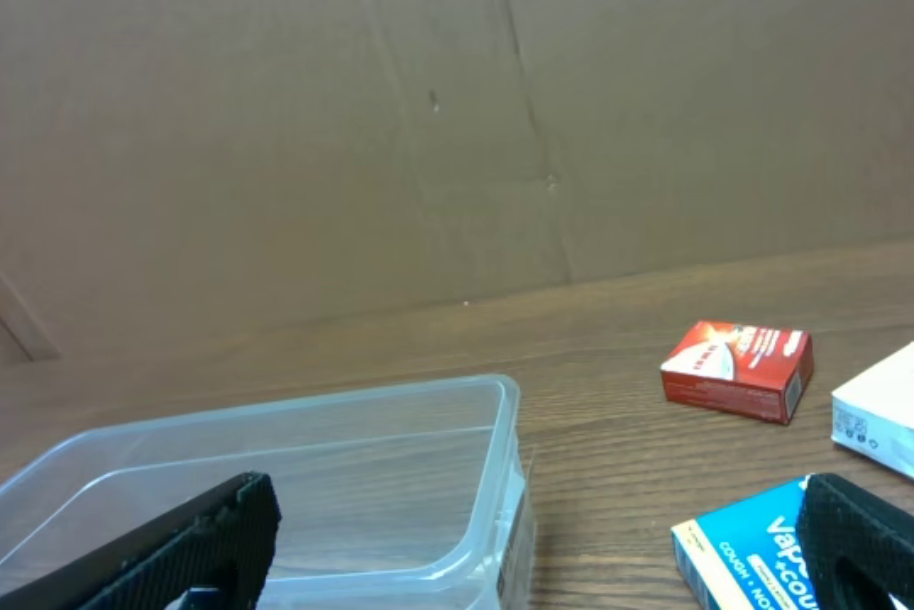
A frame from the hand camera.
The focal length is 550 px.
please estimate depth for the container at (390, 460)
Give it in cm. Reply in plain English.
The camera is separated from the container at (390, 460) by 34.8 cm.

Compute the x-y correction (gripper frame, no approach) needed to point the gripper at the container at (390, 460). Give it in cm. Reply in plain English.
The alignment correction needed for the container at (390, 460) in the end effector's frame is 9.0 cm to the left and 16.4 cm down.

